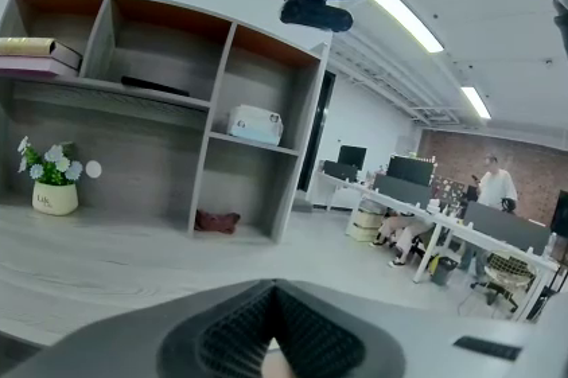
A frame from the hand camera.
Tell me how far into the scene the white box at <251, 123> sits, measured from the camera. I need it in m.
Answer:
Around 0.500 metres.
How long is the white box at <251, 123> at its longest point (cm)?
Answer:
I'd guess 13.8 centimetres.
